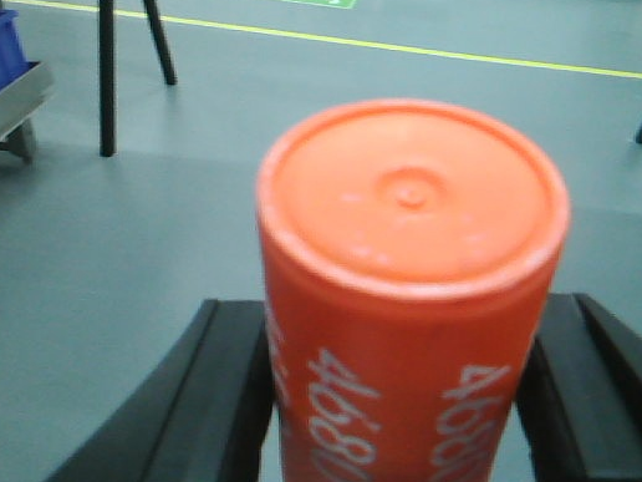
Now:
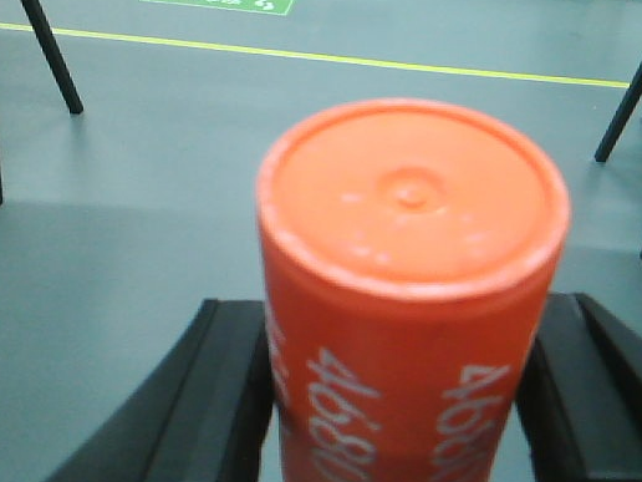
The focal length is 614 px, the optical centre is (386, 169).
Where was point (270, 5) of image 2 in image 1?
[336, 0]
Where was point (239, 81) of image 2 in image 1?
[309, 63]
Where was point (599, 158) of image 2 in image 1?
[638, 140]
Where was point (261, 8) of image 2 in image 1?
[328, 2]
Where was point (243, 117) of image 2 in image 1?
[313, 93]
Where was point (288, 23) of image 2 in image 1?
[352, 15]
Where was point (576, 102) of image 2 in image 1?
[620, 92]
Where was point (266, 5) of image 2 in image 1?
[332, 0]
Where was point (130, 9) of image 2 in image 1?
[210, 0]
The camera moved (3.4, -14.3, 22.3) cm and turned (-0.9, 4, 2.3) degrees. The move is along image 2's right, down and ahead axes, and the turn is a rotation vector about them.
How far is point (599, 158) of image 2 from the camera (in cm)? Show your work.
In image 1: (638, 140)
Lens distortion: small
Corrected for the turn = (638, 140) rotated by (0.9, -4, -2.3) degrees = (588, 122)
Disparity in y = 122 - 158 = -36 px
Pixels from centre = 122 - 169 = -47 px
Depth = (focal length * move down - pixels from centre * move ahead) / disparity = (614 * (-14.3) - (-47) * 22.3) / (-36) = (-8780.2 - (-1048.1)) / (-36) = -7732.1 / (-36) = 214.8 cm
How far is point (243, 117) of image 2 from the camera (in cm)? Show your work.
In image 1: (313, 93)
Lens distortion: small
Corrected for the turn = (313, 93) rotated by (0.9, -4, -2.3) degrees = (266, 86)
Disparity in y = 86 - 117 = -31 px
Pixels from centre = 86 - 169 = -83 px
Depth = (focal length * move down - pixels from centre * move ahead) / disparity = (614 * (-14.3) - (-83) * 22.3) / (-31) = (-8780.2 - (-1850.9)) / (-31) = -6929.3 / (-31) = 223.5 cm
